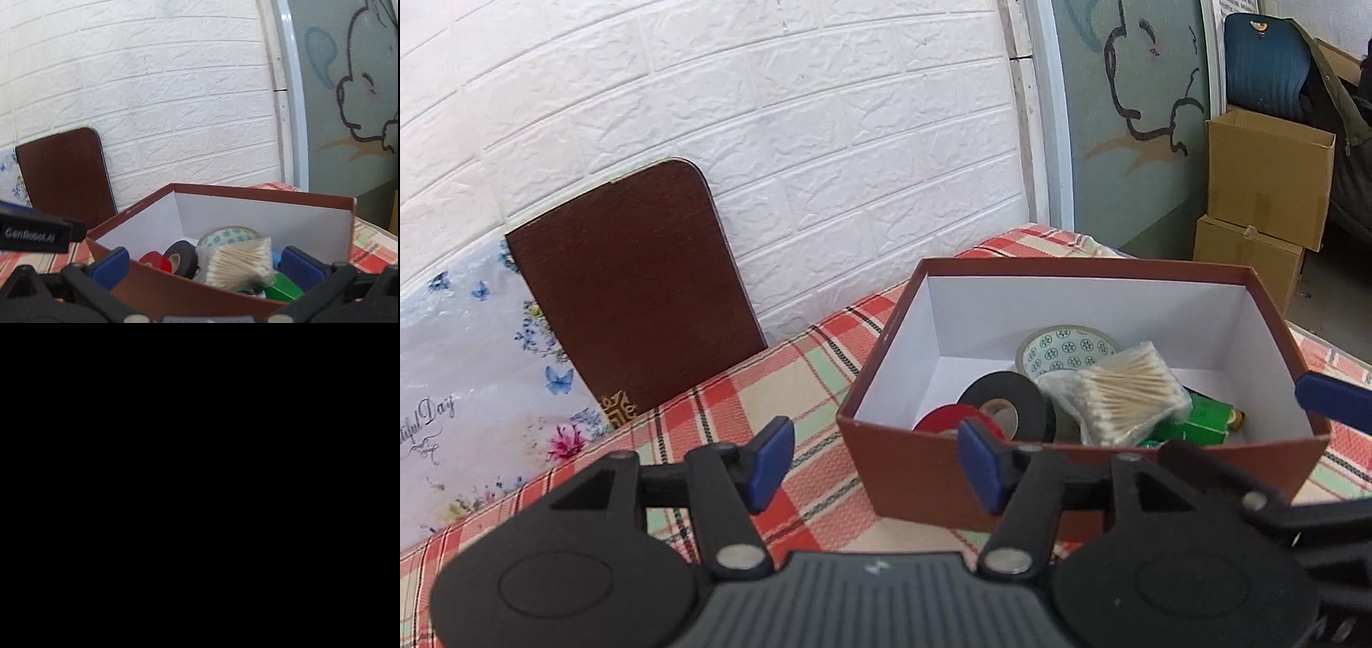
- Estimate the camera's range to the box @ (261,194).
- Roughly 30.9 centimetres.
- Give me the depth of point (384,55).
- Roughly 77.4 centimetres.
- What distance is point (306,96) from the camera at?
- Roughly 65.7 centimetres.
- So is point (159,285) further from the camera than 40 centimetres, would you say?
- No.
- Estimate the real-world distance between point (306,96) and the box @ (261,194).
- Roughly 48.4 centimetres.
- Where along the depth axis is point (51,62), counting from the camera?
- Roughly 45.6 centimetres.
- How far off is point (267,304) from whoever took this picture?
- Roughly 12.5 centimetres.
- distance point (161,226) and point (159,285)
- Roughly 18.9 centimetres.
